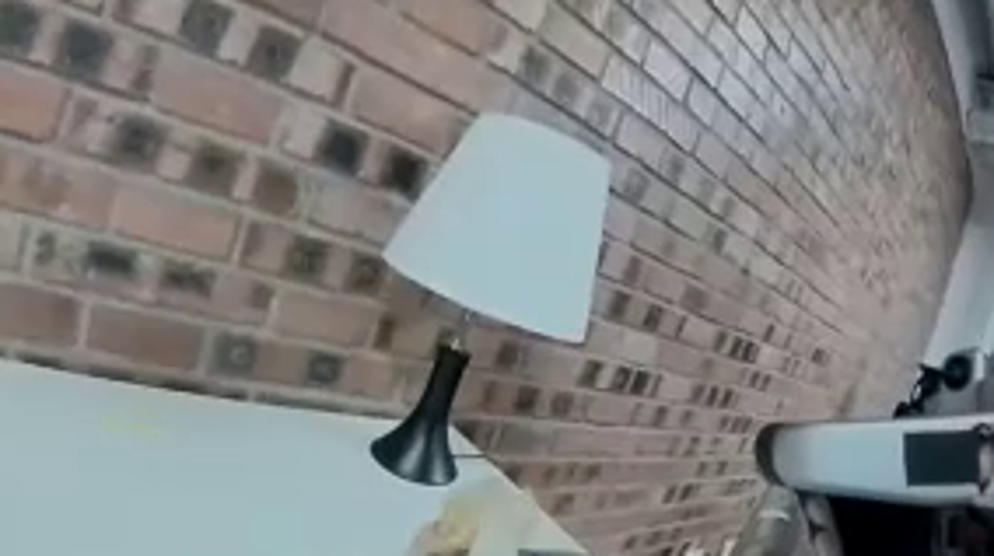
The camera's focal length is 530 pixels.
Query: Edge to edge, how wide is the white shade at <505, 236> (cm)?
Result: 16.7 centimetres
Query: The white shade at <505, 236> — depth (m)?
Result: 0.444 metres
